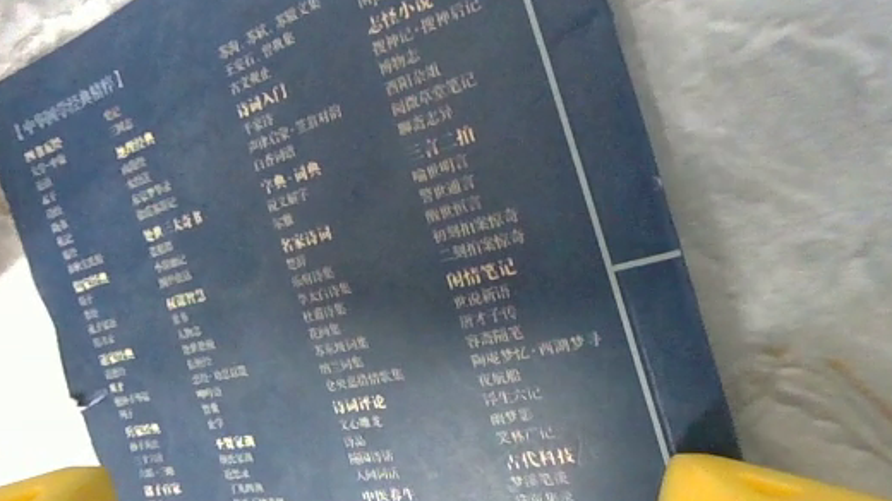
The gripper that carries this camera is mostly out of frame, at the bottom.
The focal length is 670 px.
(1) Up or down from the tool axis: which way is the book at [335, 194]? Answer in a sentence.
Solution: In the tool frame, pointing straight at the book at [335, 194] requires the gripper to move up.
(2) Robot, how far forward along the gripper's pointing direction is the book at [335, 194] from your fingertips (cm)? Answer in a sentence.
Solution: Only counting the approach direction, the book at [335, 194] is forward of the fingertip plane by 3.5 centimeters.
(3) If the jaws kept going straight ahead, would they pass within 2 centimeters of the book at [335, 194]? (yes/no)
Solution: no
